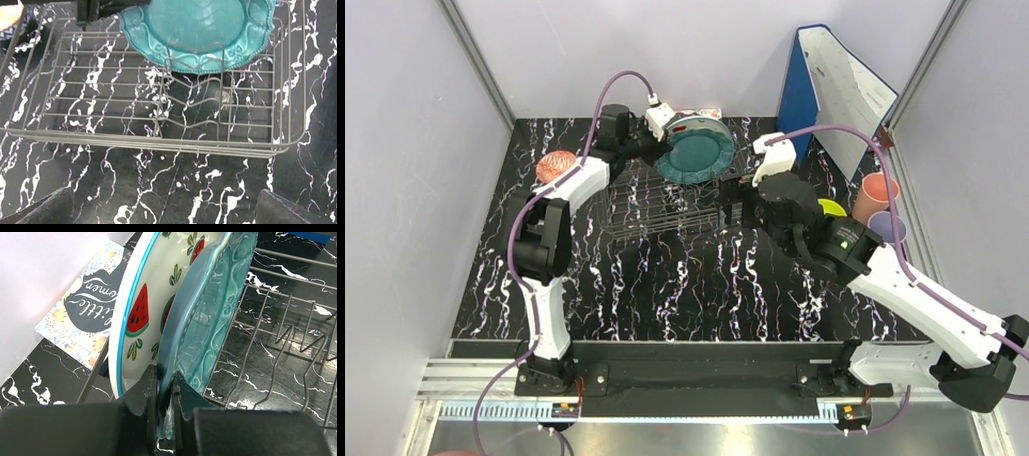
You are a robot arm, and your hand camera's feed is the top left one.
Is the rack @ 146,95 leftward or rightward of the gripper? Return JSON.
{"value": "left"}
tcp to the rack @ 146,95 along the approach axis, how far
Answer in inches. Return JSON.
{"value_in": 13.3}
